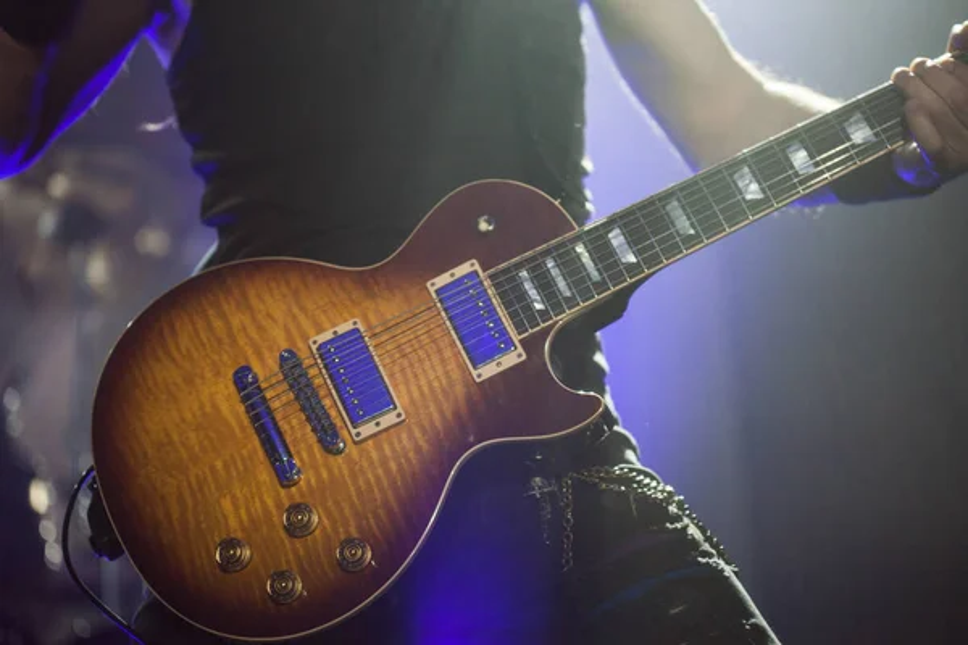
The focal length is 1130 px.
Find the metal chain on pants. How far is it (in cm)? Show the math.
Position in the image: (633, 491)
Endpoints: (562, 494), (718, 540)
Span in the image = √((718 − 562)² + (540 − 494)²) = 163 px
Physical span ≈ 13.7 cm
Depth = focal length × physical span / span in the image = 1130 × 13.7 / 163 = 95.0 cm
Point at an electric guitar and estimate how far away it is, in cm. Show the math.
Position in the image: (389, 379)
Endpoints: (118, 534), (963, 57)
Span in the image = √((963 − 118)² + (534 − 57)²) = 970 px
Physical span ≈ 76.4 cm
Depth = focal length × physical span / span in the image = 1130 × 76.4 / 970 = 89.0 cm
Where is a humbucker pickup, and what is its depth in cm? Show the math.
Position in the image: (357, 381)
Endpoints: (331, 329), (381, 431)
Span in the image = √((381 − 331)² + (431 − 329)²) = 114 px
Physical span ≈ 8.9 cm
Depth = focal length × physical span / span in the image = 1130 × 8.9 / 114 = 88.2 cm
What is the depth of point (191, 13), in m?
1.010
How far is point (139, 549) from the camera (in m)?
0.834
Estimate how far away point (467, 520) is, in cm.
91.6
